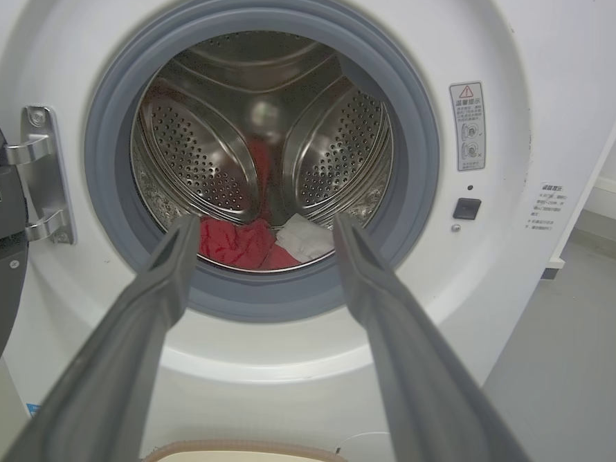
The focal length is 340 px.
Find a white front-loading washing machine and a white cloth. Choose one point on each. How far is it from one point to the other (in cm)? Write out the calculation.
White front-loading washing machine: at (478, 56), depth ≈ 28.0 cm
White cloth: at (303, 238), depth ≈ 59.0 cm
Gap in the image plane ≈ 21.9 cm
Depth gap = 59.0 - 28.0 = 31.0 cm
Distance = √(gap in the image plane² + depth gap²) = √(21.9² + 31.0²) = 38.0 cm
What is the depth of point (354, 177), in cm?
75.9
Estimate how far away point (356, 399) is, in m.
0.438
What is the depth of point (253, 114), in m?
0.700
